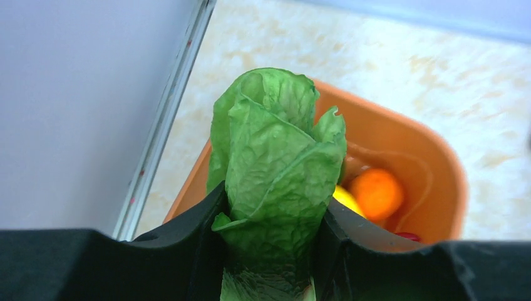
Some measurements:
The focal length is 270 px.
To help someone find the lettuce, should I tell them to look left of the orange at (377, 190) in the image? yes
If a zoomed-in crop is centered on the lettuce and I want it on the orange at (377, 190) instead, which way do I slide the crop, right or left? right
